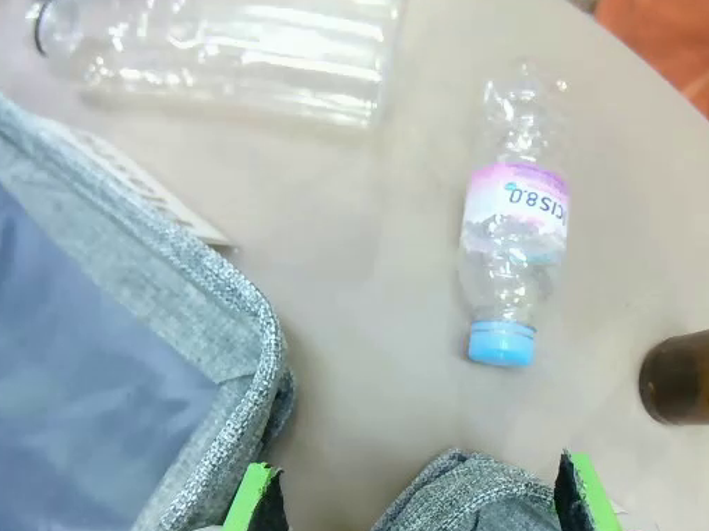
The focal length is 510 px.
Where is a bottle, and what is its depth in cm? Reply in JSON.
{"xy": [514, 227], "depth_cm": 26.4}
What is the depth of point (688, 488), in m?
0.288
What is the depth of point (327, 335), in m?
0.266
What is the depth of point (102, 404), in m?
0.237
